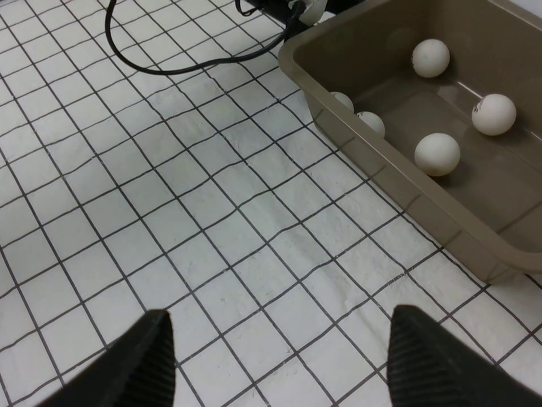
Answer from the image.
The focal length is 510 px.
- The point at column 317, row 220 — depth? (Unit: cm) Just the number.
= 47.4
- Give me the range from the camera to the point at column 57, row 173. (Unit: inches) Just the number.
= 20.5
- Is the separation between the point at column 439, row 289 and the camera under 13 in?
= no
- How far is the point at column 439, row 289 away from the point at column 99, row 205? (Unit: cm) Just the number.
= 32.1
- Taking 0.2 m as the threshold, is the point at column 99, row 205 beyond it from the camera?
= yes
